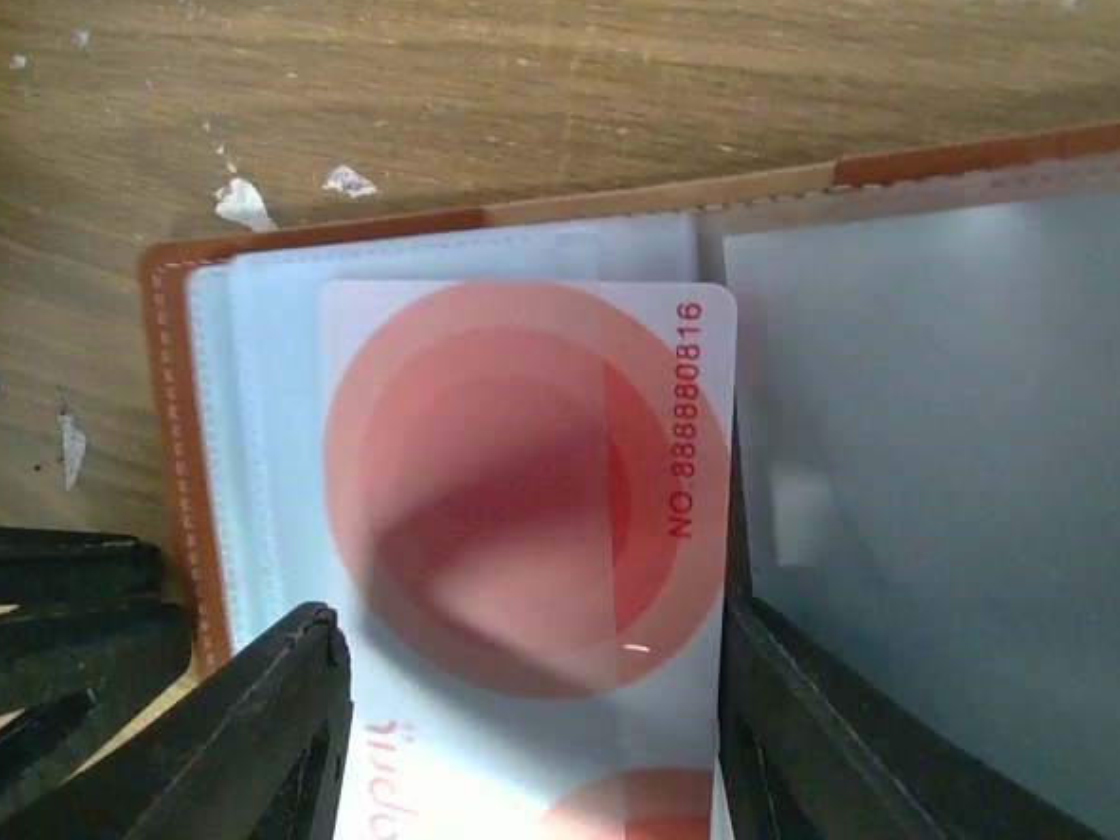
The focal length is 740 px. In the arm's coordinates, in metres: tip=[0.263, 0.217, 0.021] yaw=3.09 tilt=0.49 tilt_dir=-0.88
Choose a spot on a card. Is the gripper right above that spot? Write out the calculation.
Card: pixel (527, 433)
Spot straight below the gripper: (531, 642)
Offset right in the picture ≈ 0.002 m
Offset up in the picture ≈ 0.027 m
Picture right, in the arm's axes = (cos(yaw), sin(yaw)) = (cos(3.09), sin(3.09)) = (-0.999, 0.052)
Picture up, in the arm's axes = (-sin(yaw), cos(yaw)) = (-0.052, -0.999)
Move = offset right × picture right + offset up × picture up = 0.002 × (-0.999, 0.052) + 0.027 × (-0.052, -0.999) = (-0.003, -0.027) m
New position = tip + move = (0.263, 0.217) + (-0.003, -0.027) = (0.260, 0.190) m
Length of the move = √((-0.003)² + (-0.027)²) = 0.027 m
Lined up (within 0.02 m)? 0.027 ≥ 0.02, so no
